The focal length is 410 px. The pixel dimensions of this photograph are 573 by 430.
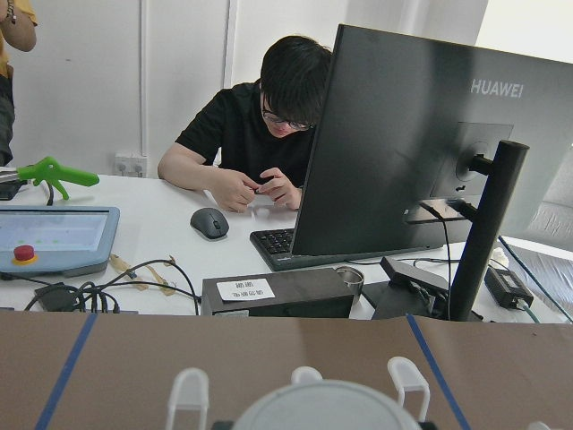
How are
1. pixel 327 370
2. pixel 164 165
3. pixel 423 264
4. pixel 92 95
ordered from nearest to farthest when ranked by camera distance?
pixel 327 370 < pixel 423 264 < pixel 164 165 < pixel 92 95

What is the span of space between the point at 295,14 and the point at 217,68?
1.614 feet

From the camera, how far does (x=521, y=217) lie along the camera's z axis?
79.7cm

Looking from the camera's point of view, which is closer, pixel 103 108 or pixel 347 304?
pixel 347 304

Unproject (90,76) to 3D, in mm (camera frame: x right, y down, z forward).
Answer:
(-1005, -701, 2114)

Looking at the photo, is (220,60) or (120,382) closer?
(120,382)

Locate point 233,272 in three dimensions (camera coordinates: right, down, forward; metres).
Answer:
(-0.103, 0.112, 0.788)

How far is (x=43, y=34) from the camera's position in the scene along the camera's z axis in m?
2.01

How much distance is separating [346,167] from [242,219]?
1.555ft

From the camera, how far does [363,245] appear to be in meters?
0.65

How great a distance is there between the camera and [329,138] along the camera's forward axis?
525 millimetres

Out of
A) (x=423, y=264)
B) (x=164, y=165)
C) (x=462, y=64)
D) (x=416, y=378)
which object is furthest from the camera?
(x=164, y=165)

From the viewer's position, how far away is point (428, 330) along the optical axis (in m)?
0.54

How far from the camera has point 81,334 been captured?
1.500ft

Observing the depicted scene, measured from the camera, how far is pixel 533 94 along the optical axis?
0.62 metres

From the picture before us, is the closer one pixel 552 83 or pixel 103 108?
pixel 552 83

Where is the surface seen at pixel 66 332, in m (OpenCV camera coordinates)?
(-0.244, 0.132, 0.457)

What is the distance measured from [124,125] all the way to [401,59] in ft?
6.67

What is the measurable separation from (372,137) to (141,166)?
6.584 feet

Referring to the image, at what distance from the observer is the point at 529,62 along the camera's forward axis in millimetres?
593

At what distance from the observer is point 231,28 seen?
6.901 ft

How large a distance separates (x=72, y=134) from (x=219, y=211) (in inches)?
66.58

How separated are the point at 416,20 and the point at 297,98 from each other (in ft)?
3.87
